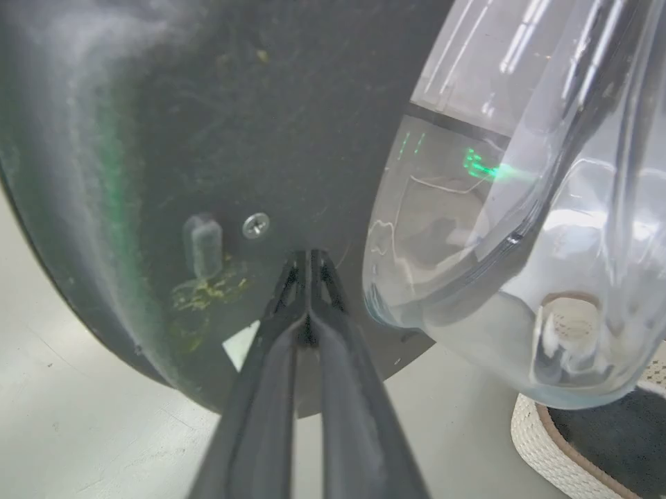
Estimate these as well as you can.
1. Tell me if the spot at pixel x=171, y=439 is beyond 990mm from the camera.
no
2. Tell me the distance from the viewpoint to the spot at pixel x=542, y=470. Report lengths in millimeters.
467mm
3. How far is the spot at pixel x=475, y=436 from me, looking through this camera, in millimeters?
526mm
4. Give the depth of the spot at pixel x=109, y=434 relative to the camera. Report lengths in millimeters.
546mm
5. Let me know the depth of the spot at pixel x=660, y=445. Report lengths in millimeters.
404mm
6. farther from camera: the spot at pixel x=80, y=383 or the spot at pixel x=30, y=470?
the spot at pixel x=80, y=383
